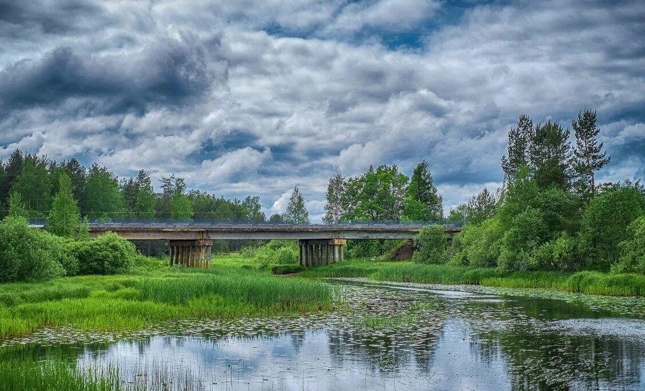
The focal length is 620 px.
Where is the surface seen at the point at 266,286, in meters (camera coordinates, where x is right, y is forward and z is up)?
(-3.34, 36.74, -5.45)

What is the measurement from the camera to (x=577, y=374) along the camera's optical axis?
18.6 metres

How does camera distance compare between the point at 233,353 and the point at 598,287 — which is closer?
the point at 233,353

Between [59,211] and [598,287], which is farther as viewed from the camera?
[59,211]

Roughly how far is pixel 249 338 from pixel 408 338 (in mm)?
6497

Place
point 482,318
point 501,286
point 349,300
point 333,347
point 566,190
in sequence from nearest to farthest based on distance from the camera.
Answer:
point 333,347
point 482,318
point 349,300
point 501,286
point 566,190

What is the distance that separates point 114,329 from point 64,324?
233 cm

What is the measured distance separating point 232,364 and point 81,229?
166 feet

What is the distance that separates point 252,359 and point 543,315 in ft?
60.5

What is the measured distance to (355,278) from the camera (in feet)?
262

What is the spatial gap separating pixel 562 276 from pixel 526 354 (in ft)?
109

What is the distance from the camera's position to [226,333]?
26207 mm

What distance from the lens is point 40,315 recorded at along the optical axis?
2655 cm

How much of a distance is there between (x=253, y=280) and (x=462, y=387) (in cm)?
2394

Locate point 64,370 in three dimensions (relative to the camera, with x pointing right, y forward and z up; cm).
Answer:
(-640, 1516, -433)

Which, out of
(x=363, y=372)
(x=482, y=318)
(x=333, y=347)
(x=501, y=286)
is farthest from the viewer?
(x=501, y=286)

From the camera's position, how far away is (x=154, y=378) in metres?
17.6

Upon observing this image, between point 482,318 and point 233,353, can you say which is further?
point 482,318

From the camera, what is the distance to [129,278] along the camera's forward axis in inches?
1754

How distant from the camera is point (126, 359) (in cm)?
2039

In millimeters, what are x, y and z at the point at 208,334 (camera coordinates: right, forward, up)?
(-4819, 25825, -5847)

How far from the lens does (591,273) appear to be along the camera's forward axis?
159 feet

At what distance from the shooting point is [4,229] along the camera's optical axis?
39.9m
